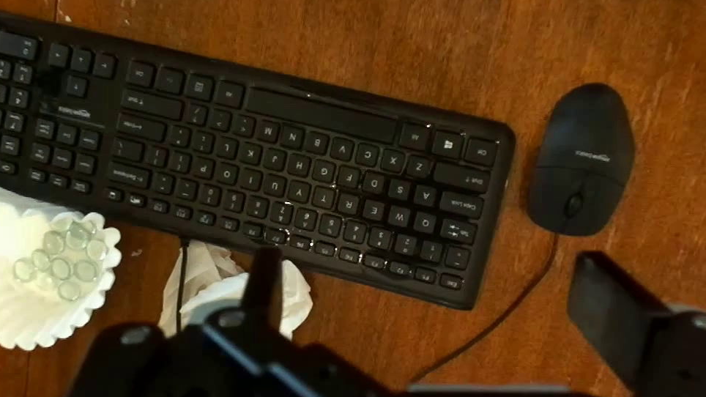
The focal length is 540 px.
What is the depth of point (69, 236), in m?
0.438
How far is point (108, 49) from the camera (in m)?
0.413
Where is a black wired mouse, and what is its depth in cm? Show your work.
Position in the image: (582, 142)
Opposite edges: (560, 234), (609, 87)
Size in the image = sqrt((609 - 560)^2 + (234 - 87)^2) = 155 px
True size ≈ 10.6 cm
Distance = focal length * true size / size in the image = 540 * 10.6 / 155 = 36.9 cm
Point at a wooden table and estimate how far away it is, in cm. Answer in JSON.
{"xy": [362, 11], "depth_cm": 39.4}
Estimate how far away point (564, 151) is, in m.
0.362
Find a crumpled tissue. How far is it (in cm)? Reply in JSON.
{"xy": [299, 299], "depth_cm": 41.5}
